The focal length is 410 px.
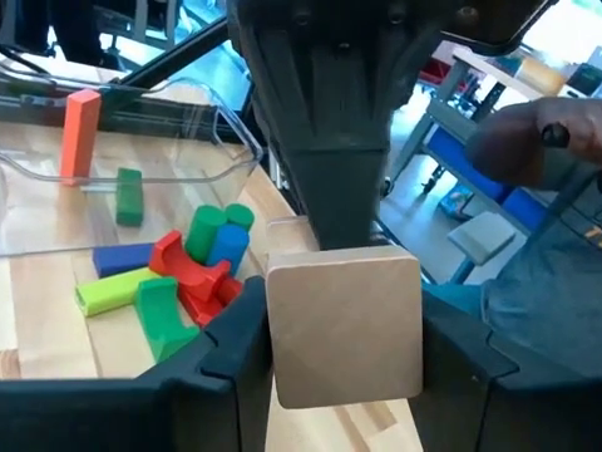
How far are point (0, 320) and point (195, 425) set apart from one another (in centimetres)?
31.0

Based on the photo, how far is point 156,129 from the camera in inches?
20.44

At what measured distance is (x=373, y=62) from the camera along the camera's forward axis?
0.376 feet

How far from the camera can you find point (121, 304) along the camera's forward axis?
323mm

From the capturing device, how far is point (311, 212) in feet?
0.377

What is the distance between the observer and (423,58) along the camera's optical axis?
114 millimetres

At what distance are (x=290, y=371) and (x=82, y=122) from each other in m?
0.369

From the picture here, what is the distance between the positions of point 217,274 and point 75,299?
0.366 feet

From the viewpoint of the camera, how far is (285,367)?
8.1 centimetres

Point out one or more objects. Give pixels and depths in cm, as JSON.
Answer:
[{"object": "pale unpainted wooden block", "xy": [343, 329], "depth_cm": 8.0}]

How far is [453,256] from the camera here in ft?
7.653

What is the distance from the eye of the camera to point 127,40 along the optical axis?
2.064m

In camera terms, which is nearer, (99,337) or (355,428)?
(99,337)

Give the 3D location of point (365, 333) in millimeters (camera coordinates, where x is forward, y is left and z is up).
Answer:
(80, -13, -21)

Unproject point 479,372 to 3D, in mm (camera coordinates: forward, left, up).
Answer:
(61, -27, -22)

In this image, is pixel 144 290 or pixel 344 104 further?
pixel 144 290

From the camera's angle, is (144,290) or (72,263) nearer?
(144,290)

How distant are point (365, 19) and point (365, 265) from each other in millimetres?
68
